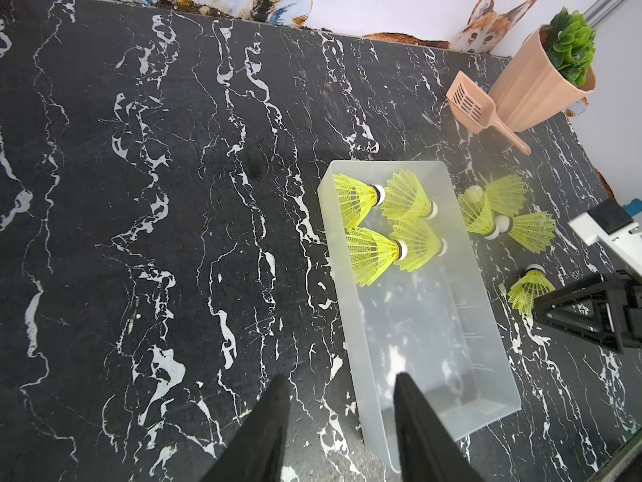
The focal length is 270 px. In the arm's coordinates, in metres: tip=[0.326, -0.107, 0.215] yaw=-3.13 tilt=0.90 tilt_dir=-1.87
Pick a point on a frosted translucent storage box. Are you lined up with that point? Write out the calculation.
Frosted translucent storage box: pixel (420, 325)
Spot straight below the gripper: (272, 361)
Error right in the image ≈ 0.181 m
Error up in the image ≈ 0.035 m
Image right, in the arm's axes = (cos(yaw), sin(yaw)) = (cos(-3.13), sin(-3.13)) = (-1.000, -0.012)
Image up, in the arm's axes = (-sin(yaw), cos(yaw)) = (0.012, -1.000)
Move = error right × image right + error up × image up = 0.181 × (-1.000, -0.012) + 0.035 × (0.012, -1.000) = (-0.181, -0.037) m
Target = tip + move = (0.326, -0.107) + (-0.181, -0.037) = (0.145, -0.144) m
Length of the move = √((-0.181)² + (-0.037)²) = 0.185 m
Lined up (within 0.02 m)? 0.185 ≥ 0.02, so no
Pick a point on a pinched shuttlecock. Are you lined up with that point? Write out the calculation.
Pinched shuttlecock: pixel (361, 196)
Spot straight below the gripper: (272, 361)
Error right in the image ≈ 0.076 m
Error up in the image ≈ 0.159 m
Image right, in the arm's axes = (cos(yaw), sin(yaw)) = (cos(-3.13), sin(-3.13)) = (-1.000, -0.012)
Image up, in the arm's axes = (-sin(yaw), cos(yaw)) = (0.012, -1.000)
Move = error right × image right + error up × image up = 0.076 × (-1.000, -0.012) + 0.159 × (0.012, -1.000) = (-0.074, -0.160) m
Target = tip + move = (0.326, -0.107) + (-0.074, -0.160) = (0.252, -0.267) m
Length of the move = √((-0.074)² + (-0.160)²) = 0.176 m
Lined up (within 0.02 m)? 0.176 ≥ 0.02, so no
